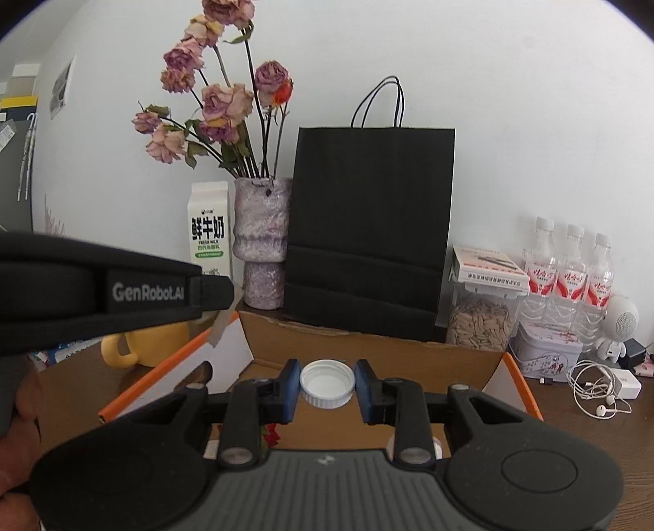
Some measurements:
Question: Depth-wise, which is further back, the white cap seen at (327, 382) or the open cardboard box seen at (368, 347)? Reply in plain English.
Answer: Seen from the camera, of the white cap seen at (327, 382) and the open cardboard box seen at (368, 347) the further one is the open cardboard box.

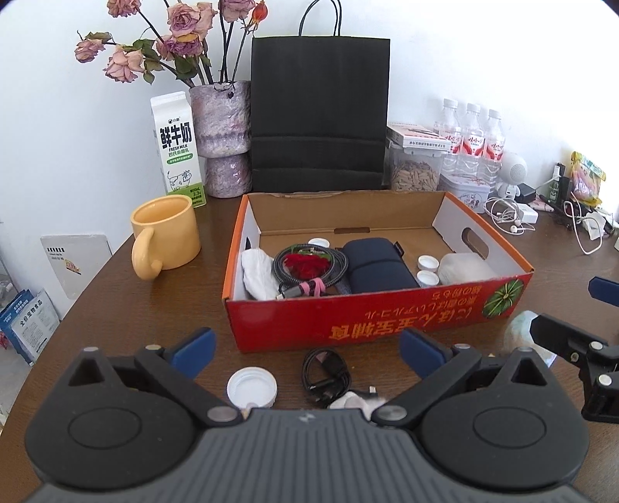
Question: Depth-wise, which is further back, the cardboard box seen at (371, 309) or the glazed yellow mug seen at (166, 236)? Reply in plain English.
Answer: Seen from the camera, of the cardboard box seen at (371, 309) and the glazed yellow mug seen at (166, 236) the further one is the glazed yellow mug.

